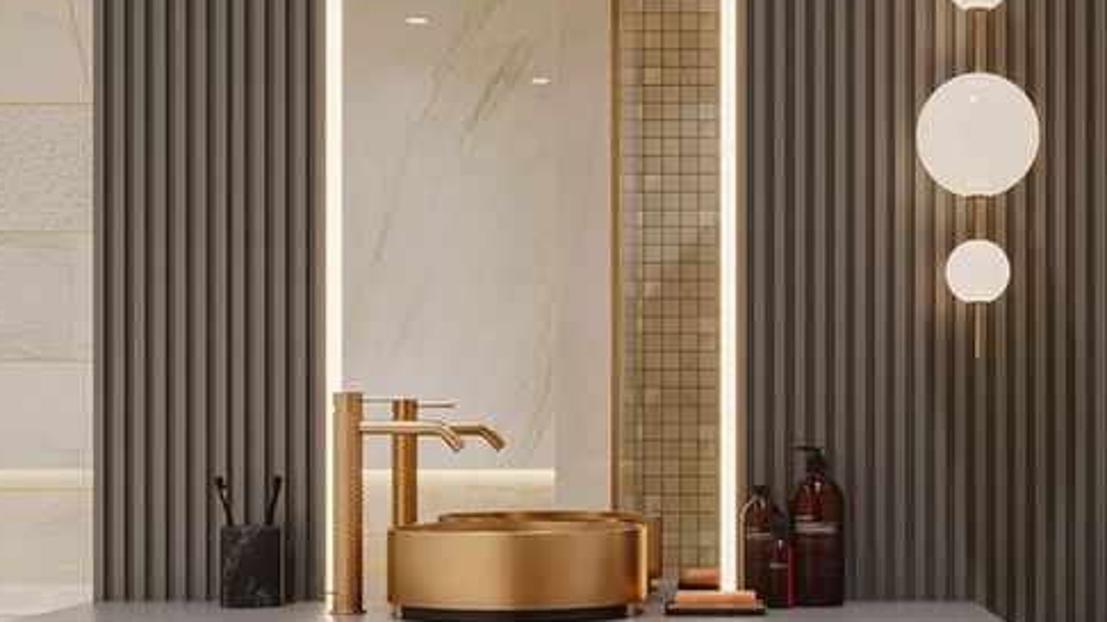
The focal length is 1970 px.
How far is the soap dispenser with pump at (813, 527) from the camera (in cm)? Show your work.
Edges: (816, 447), (816, 607)
Real size ≈ 26.4 cm
Size in pixels = 607 - 447 = 160 px
Distance = focal length * real size / size in pixels = 1970 * 26.4 / 160 = 325.1 cm
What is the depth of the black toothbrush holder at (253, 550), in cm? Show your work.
Edges: (222, 477), (224, 609)
Real size ≈ 21.3 cm
Size in pixels = sqrt((224 - 222)^2 + (609 - 477)^2) = 132 px
Distance = focal length * real size / size in pixels = 1970 * 21.3 / 132 = 317.9 cm
